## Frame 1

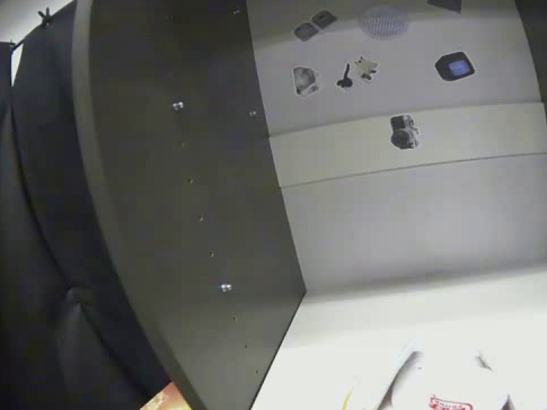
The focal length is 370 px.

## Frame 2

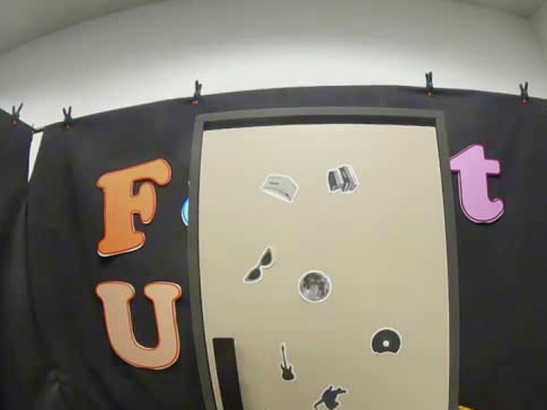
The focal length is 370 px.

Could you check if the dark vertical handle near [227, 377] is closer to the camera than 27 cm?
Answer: No
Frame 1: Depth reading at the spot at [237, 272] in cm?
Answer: 31.3
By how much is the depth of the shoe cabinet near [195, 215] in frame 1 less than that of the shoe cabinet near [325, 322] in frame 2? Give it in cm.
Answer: 20.9
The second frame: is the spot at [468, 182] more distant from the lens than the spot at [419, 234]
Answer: Yes
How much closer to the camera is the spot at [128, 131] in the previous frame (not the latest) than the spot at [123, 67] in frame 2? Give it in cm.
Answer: 124.8
